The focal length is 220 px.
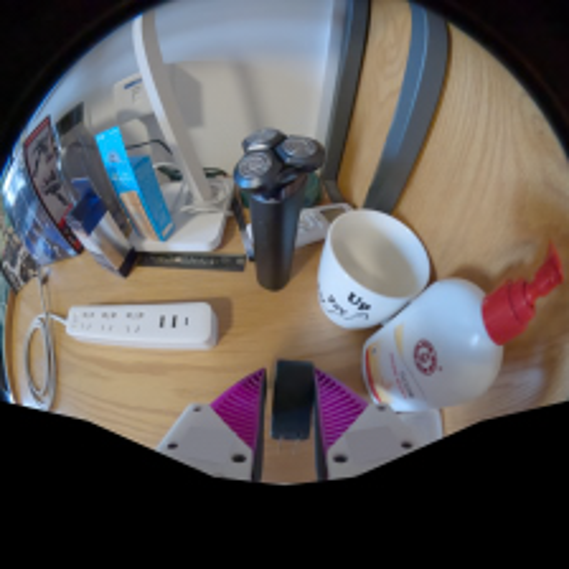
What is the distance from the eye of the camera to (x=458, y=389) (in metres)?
0.080

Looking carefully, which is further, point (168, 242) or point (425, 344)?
point (168, 242)

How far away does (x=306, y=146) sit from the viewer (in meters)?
0.116

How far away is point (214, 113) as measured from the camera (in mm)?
266

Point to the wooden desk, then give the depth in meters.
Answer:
[153,382], 0.186 meters

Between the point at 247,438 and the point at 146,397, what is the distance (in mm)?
172

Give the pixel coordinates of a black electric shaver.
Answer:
(273, 204)

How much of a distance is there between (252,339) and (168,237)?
0.164 metres

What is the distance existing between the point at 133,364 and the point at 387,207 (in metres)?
0.326

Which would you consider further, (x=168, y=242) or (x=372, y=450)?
(x=168, y=242)

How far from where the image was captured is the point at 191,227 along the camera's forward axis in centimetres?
26.0

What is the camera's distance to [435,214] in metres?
0.156

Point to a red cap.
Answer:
[509, 313]

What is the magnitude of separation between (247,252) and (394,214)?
0.181 m

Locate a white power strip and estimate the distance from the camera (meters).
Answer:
[140, 323], 0.191 meters

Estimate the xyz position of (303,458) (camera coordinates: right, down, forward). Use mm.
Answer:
(17, 164, 159)

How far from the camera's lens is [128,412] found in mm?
161

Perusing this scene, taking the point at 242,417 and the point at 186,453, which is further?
the point at 242,417

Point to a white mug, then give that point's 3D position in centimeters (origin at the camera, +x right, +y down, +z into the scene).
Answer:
[372, 265], at (8.9, -1.9, 21.5)

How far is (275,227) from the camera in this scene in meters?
0.165

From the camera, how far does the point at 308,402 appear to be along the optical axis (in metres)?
0.142

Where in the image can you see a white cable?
(39,344)

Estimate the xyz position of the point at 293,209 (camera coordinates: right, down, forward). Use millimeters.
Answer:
(6, -55, 158)
